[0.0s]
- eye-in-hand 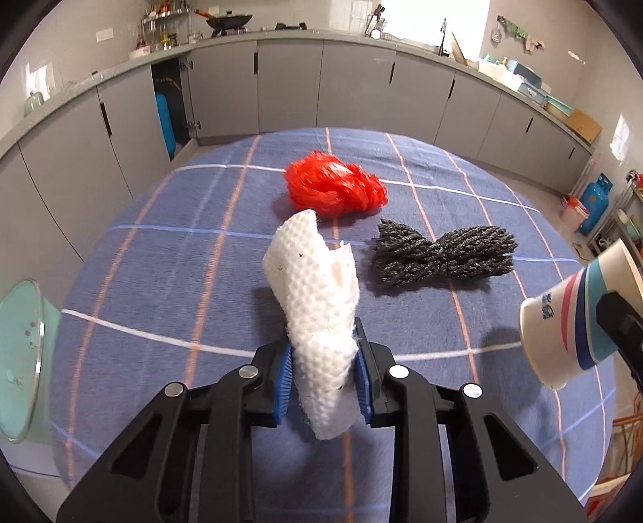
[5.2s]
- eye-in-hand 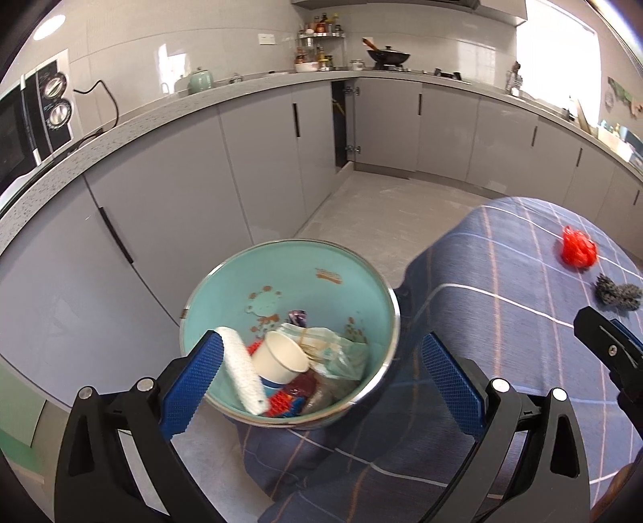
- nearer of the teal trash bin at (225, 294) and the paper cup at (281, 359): paper cup
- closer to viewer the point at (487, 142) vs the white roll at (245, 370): white roll at (245, 370)
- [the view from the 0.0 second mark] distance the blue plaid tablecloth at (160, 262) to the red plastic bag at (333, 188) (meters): 0.146
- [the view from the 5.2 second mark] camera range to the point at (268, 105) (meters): 0.707
